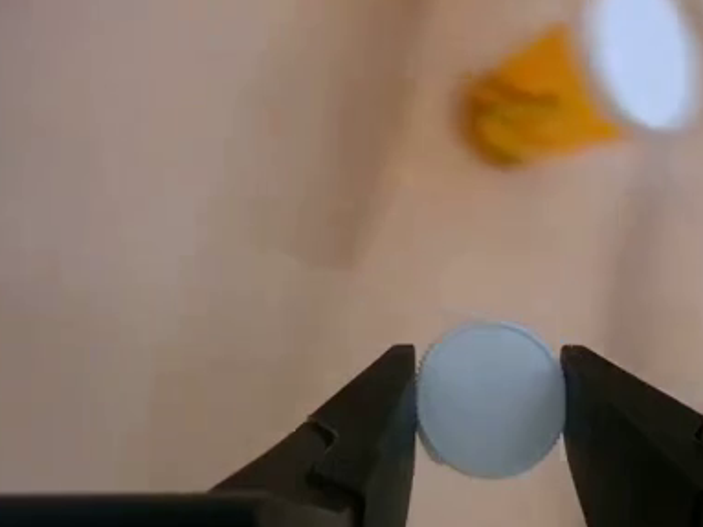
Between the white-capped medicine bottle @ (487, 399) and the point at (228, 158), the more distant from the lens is the point at (228, 158).
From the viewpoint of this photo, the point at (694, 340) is 25.3cm away.
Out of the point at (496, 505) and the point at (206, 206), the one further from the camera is the point at (496, 505).
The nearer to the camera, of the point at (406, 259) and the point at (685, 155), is the point at (406, 259).
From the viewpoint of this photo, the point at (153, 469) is 16.3cm away.
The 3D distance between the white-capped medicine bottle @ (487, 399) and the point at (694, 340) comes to 20.8cm.
